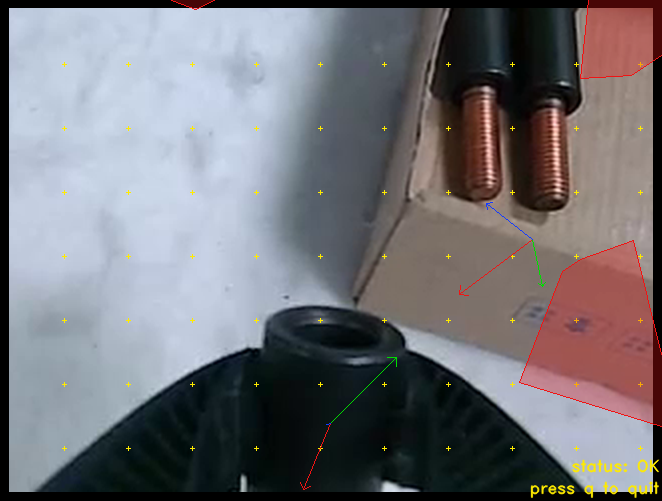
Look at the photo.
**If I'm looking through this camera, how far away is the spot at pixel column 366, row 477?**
12.1 centimeters

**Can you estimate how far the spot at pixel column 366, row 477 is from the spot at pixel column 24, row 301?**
10.9 centimeters

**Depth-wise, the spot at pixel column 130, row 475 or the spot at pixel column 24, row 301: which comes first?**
the spot at pixel column 130, row 475

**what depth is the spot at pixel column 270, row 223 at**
22.0 centimeters

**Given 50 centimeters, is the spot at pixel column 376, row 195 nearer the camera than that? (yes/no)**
yes

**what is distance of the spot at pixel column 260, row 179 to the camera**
22.5 centimeters

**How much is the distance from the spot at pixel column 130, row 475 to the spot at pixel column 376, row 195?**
13.6 centimeters

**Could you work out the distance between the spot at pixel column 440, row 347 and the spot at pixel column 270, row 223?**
5.1 centimeters

